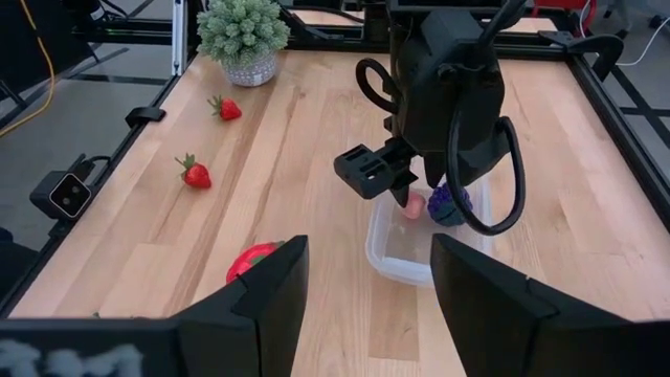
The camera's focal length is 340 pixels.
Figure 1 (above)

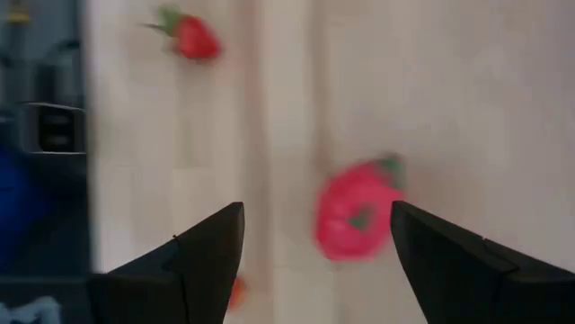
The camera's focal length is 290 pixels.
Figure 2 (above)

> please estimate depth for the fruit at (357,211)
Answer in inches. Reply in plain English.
In camera coordinates, the fruit at (357,211) has a depth of 6.2 in.
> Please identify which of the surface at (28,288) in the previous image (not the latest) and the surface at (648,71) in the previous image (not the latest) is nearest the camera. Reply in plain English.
Looking at the surface at (28,288) in the previous image (not the latest) and the surface at (648,71) in the previous image (not the latest), what sits nearer the lens is the surface at (28,288) in the previous image (not the latest).
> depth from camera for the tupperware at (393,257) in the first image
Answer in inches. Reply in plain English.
From the lens, the tupperware at (393,257) in the first image is about 15.1 in away.
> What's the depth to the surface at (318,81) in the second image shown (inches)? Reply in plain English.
In camera coordinates, the surface at (318,81) in the second image shown has a depth of 8.2 in.
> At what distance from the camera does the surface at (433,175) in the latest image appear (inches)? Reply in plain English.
The camera's distance to the surface at (433,175) in the latest image comes out to 7.3 in.
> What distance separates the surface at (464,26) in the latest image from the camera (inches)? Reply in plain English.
Seen from the camera, the surface at (464,26) in the latest image lies at a depth of 7.0 in.
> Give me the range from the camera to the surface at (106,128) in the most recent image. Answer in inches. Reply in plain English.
The z-distance from the camera to the surface at (106,128) in the most recent image is 10.8 in.
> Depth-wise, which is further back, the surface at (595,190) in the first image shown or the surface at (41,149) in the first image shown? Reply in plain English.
Of the surface at (595,190) in the first image shown and the surface at (41,149) in the first image shown, the one sitting further away is the surface at (41,149) in the first image shown.
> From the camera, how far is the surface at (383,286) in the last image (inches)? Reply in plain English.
In camera coordinates, the surface at (383,286) in the last image has a depth of 7.7 in.
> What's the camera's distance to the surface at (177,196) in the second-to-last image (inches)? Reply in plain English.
The camera's distance to the surface at (177,196) in the second-to-last image comes out to 17.6 in.
